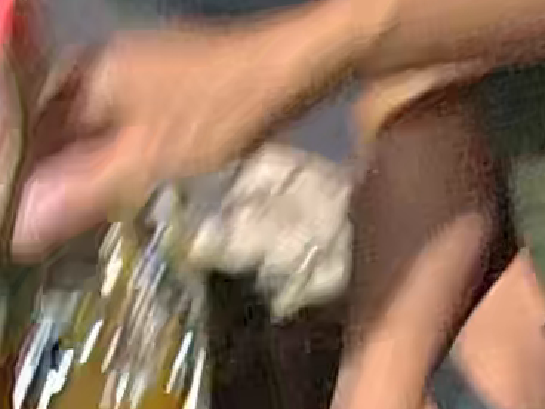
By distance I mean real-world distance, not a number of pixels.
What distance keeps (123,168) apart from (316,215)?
0.270 m

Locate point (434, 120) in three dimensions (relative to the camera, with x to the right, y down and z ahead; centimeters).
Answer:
(8.4, -4.3, 50.5)

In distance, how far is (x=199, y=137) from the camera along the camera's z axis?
0.424 metres

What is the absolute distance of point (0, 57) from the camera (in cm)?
39.9

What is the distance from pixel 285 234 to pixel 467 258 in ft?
0.597

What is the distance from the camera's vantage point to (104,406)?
0.570 metres

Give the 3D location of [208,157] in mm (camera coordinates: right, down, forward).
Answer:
(-27, -20, 427)

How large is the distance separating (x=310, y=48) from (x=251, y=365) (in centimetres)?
29.0

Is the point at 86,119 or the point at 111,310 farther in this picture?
the point at 111,310

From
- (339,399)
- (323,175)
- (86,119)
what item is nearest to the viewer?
(86,119)

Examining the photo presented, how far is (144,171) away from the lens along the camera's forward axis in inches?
16.88

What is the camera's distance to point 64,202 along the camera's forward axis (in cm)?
42.7

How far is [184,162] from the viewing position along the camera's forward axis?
0.427 m

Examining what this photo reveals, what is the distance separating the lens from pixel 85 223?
435mm

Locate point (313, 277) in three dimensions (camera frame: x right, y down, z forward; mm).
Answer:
(28, 49, 673)

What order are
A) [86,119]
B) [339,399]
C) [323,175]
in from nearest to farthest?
[86,119]
[339,399]
[323,175]

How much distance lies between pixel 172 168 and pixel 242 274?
0.252 metres

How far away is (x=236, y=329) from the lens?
2.162 feet

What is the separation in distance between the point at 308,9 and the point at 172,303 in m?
0.245

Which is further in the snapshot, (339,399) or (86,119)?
(339,399)

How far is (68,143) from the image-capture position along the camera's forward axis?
41.9 cm

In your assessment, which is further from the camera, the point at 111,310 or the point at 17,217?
the point at 111,310
